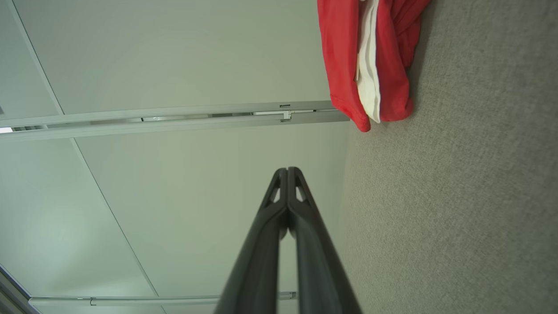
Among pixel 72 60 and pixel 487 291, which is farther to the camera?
pixel 72 60

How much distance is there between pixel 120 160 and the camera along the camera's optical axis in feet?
2.367

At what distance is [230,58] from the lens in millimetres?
588

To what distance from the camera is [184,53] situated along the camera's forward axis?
0.586m

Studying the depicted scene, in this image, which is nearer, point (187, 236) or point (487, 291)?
point (487, 291)

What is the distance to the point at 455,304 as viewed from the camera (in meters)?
0.145

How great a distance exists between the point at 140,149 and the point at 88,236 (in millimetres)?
523

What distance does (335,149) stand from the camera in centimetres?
69.0

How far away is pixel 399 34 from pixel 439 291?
0.212m

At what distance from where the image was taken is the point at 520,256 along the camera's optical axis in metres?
0.107

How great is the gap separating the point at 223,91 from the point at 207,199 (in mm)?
388

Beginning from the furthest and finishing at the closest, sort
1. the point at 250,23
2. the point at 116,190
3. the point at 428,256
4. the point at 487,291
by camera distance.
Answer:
the point at 116,190 → the point at 250,23 → the point at 428,256 → the point at 487,291

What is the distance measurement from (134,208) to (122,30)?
598mm

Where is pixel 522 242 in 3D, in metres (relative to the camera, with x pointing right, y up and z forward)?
(0.128, -0.045, 0.106)

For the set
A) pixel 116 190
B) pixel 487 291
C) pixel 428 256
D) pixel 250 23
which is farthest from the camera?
pixel 116 190

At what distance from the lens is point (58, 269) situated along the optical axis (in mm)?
972

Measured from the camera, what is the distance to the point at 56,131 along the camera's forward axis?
0.673m

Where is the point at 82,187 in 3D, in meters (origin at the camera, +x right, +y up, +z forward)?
(-0.717, -0.110, 0.774)

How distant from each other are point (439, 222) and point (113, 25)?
0.799 meters

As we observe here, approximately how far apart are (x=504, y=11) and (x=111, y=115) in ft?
2.750

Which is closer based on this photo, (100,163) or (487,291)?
(487,291)

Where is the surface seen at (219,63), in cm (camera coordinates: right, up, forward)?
(-16.2, 25.7, 59.4)

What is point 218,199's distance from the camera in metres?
0.779
